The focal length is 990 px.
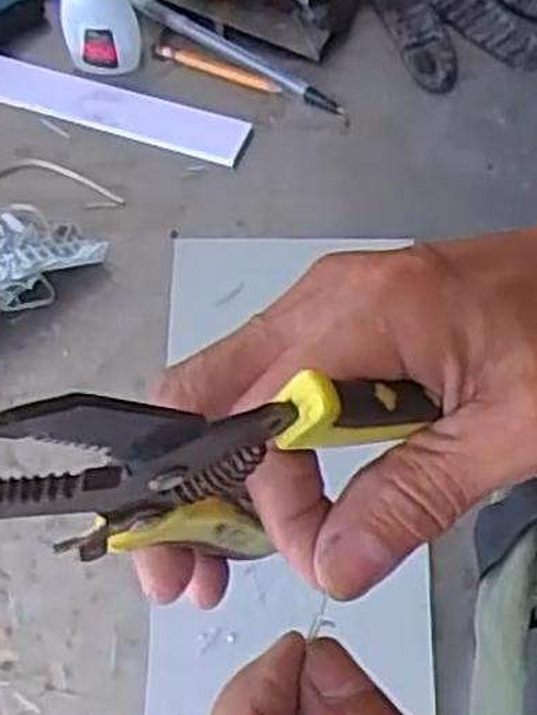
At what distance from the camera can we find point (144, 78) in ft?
2.043

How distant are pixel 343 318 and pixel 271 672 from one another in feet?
0.273

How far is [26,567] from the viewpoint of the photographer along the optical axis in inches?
19.69

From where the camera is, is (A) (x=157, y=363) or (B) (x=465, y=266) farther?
(A) (x=157, y=363)

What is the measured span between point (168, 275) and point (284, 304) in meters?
0.333

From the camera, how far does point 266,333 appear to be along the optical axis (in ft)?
0.819

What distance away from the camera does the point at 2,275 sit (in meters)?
0.534

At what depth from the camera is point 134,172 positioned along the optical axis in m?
0.598

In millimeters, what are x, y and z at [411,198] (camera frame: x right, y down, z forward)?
(85, -94, 590)

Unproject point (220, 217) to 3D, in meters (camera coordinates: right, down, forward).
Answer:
(-0.028, -0.081, 0.582)

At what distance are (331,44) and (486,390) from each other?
1.454 ft

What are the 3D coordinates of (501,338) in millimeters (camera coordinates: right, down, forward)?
(54, -4, 230)

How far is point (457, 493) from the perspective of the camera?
0.765 feet

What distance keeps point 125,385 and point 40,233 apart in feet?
0.334

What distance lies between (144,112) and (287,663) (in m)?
0.443

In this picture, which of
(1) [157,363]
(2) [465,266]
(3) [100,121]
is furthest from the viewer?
(3) [100,121]

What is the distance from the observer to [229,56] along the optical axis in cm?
62.1

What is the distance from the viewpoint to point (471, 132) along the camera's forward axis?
60.6 cm

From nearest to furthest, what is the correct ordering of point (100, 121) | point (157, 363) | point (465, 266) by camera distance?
point (465, 266) < point (157, 363) < point (100, 121)

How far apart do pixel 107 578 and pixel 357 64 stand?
0.348 metres

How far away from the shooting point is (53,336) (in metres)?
0.559

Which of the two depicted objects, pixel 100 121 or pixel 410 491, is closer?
pixel 410 491

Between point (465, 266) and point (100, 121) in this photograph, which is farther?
point (100, 121)
